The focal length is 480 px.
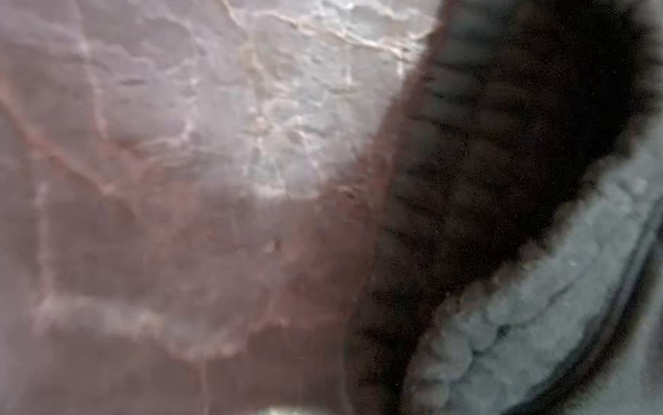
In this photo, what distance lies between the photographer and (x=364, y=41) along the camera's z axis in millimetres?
99

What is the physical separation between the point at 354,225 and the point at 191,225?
0.108 ft

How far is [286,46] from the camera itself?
0.094 m

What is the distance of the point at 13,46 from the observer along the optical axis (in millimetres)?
79

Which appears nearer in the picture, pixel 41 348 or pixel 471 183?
pixel 41 348

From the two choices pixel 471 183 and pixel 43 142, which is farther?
pixel 471 183

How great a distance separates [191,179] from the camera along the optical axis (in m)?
0.093

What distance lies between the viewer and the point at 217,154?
0.306 feet

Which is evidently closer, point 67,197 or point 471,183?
point 67,197

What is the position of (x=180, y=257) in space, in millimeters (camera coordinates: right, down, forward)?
(-27, 8, 95)

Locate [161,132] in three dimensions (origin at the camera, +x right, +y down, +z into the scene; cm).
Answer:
(-2.8, -1.2, 8.9)

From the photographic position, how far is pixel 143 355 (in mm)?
96

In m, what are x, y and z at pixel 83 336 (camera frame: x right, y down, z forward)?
(-0.041, 0.020, 0.092)

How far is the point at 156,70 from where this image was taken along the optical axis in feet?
0.285

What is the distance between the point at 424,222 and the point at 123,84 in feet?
0.214

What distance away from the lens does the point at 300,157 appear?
99mm

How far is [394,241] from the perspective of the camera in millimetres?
110

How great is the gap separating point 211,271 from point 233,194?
0.047 ft

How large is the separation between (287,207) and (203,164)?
0.058ft

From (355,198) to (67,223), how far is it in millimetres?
51
